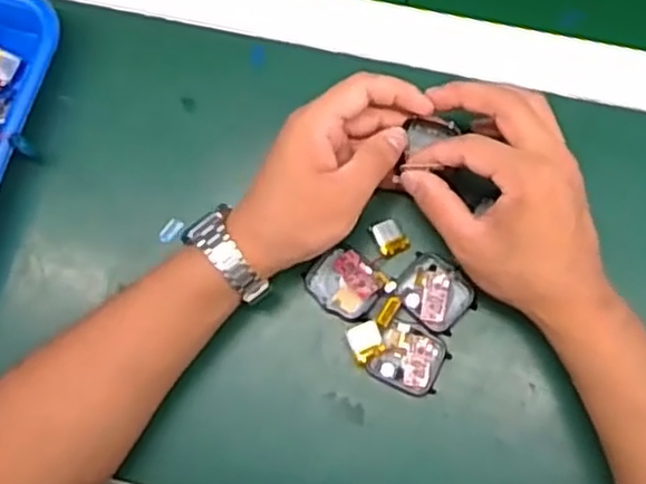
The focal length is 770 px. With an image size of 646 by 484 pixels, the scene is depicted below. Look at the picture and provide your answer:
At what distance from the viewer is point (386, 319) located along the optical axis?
17.93 inches

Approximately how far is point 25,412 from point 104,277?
10.9 cm

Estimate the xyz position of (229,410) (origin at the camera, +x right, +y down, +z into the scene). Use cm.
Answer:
(-5.6, 10.2, 46.5)

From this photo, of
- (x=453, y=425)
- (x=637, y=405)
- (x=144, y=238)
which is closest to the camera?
(x=637, y=405)

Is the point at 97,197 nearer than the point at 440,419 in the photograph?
No

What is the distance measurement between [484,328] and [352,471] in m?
0.116

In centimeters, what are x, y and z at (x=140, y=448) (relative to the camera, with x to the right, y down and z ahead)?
(-10.6, 12.1, 45.4)

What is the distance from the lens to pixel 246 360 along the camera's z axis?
472mm

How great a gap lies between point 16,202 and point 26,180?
0.63 inches

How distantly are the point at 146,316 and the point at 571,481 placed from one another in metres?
0.258

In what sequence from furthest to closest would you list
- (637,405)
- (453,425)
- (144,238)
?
(144,238) > (453,425) > (637,405)

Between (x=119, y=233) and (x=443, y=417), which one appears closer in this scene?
(x=443, y=417)

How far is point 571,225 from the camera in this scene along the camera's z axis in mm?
391

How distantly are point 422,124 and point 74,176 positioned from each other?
0.227 meters

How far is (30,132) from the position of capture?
1.641 ft

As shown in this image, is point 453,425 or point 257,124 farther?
point 257,124

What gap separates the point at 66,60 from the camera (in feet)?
1.679

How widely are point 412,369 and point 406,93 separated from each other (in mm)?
161

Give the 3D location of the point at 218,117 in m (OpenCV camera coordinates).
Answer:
(-0.069, -0.082, 0.513)

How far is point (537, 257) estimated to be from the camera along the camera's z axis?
39.3cm

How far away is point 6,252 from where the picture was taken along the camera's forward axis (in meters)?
0.509

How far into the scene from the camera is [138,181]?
0.505m

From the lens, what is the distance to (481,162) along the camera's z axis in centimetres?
40.7
